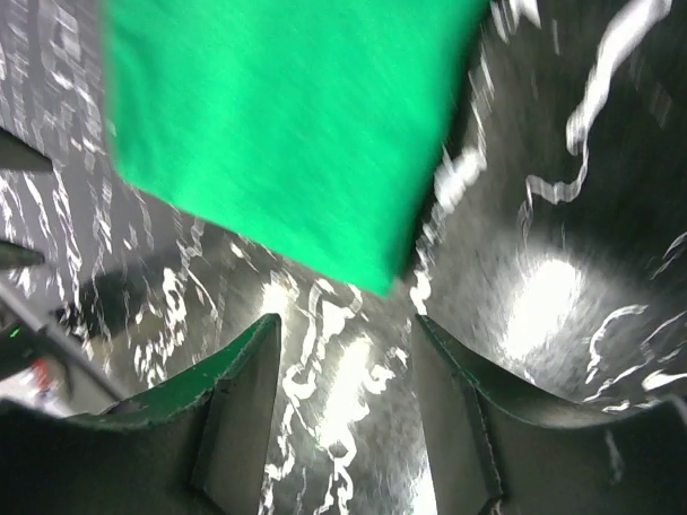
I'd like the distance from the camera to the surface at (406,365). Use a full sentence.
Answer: As far as I can tell, the surface at (406,365) is 0.236 meters from the camera.
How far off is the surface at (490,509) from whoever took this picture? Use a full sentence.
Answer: The distance between the camera and the surface at (490,509) comes out to 0.068 meters.
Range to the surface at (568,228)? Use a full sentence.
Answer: The camera sees the surface at (568,228) at a depth of 0.167 meters.
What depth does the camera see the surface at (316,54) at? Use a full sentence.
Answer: The surface at (316,54) sits 0.192 meters from the camera.
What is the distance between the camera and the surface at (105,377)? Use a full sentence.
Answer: Looking through the camera, the surface at (105,377) is about 0.498 meters away.
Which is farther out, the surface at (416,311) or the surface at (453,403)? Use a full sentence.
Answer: Of the two, the surface at (416,311) and the surface at (453,403), the farther is the surface at (416,311).
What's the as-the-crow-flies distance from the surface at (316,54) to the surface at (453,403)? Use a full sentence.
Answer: The direct distance between the surface at (316,54) and the surface at (453,403) works out to 0.159 meters.
